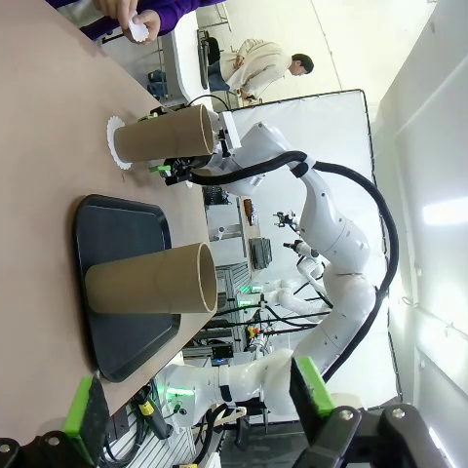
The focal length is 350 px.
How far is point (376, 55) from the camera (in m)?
3.341
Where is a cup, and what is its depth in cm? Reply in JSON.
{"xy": [172, 280], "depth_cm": 38.4}
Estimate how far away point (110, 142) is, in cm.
57.0
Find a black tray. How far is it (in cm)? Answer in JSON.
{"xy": [113, 228], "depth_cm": 53.5}
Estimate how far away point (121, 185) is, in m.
0.592
